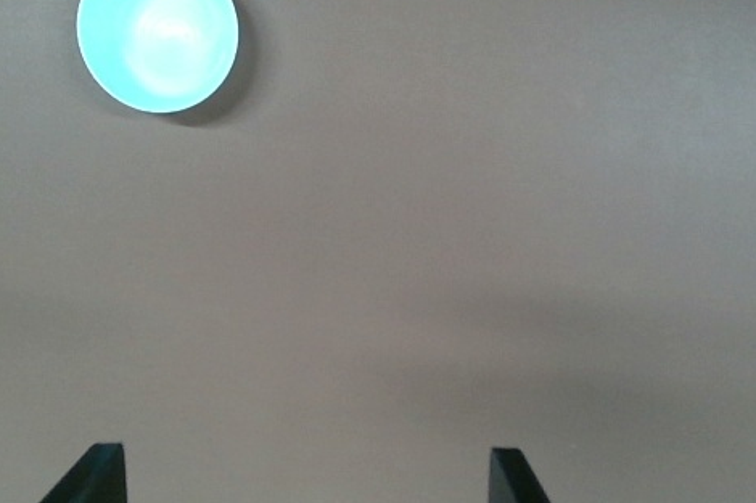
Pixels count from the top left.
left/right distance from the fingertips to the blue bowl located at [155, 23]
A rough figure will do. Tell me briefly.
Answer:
From here, 15 centimeters left.
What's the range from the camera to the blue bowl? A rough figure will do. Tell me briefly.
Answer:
50 centimeters, roughly.
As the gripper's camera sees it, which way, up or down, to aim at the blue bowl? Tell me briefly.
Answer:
Move the hand up.
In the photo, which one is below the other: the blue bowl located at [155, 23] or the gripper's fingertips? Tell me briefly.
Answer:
The gripper's fingertips appear below the blue bowl located at [155, 23] in the photo.
